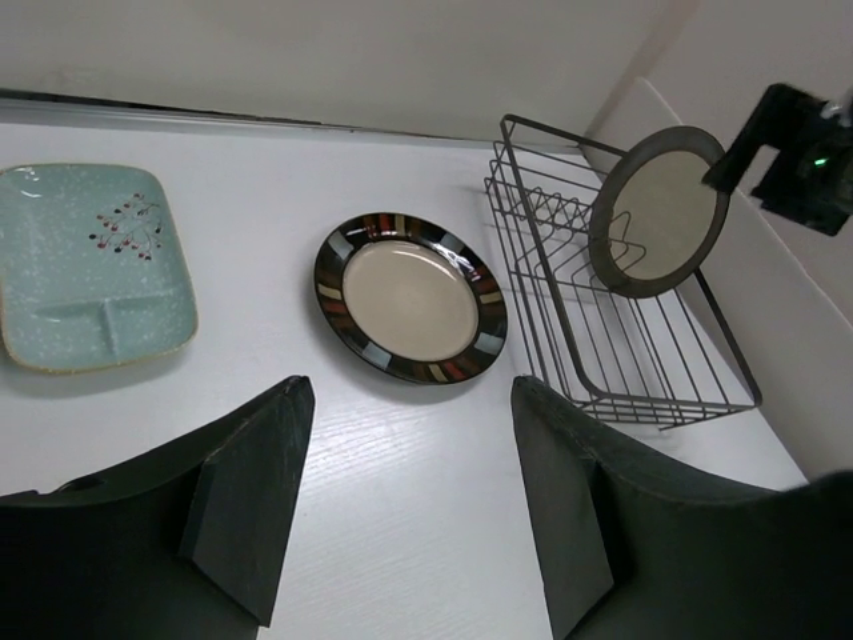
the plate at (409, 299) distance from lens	22.4 inches
